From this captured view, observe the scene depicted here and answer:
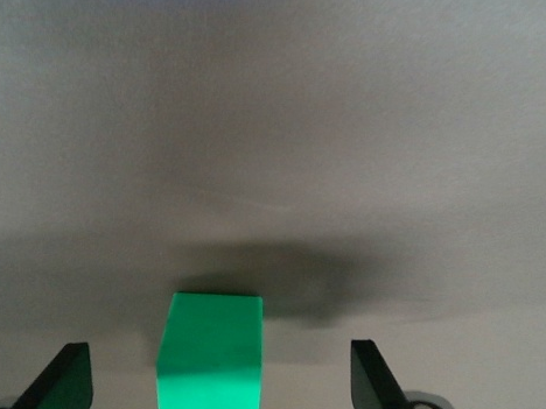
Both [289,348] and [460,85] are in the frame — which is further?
[289,348]

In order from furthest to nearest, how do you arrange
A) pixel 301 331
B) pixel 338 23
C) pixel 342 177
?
pixel 301 331
pixel 342 177
pixel 338 23

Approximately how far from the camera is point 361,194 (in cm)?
15.8

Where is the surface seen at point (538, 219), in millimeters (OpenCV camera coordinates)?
(94, 5, 164)

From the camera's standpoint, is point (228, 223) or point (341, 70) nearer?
point (341, 70)

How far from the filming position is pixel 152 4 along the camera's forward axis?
0.13 m

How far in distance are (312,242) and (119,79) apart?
0.286ft

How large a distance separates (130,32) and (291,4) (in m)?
0.05

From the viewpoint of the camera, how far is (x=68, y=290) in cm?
17.7

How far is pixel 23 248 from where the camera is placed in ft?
0.55

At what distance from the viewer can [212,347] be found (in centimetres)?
15.7

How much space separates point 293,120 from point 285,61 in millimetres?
19

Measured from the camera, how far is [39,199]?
0.16 metres

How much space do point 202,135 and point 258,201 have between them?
0.03 meters

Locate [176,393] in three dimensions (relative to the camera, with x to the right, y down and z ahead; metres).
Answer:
(-0.033, 0.064, 0.153)

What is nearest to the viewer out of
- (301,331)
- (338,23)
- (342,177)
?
(338,23)

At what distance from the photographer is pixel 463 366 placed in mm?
198

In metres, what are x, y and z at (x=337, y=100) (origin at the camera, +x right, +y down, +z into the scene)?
(0.020, -0.033, 0.142)

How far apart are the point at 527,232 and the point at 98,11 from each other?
16.3 centimetres

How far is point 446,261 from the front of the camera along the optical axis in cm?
17.2

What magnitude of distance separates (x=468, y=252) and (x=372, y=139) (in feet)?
0.20

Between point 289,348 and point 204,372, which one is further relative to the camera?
point 289,348

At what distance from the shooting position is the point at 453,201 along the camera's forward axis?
0.526 feet
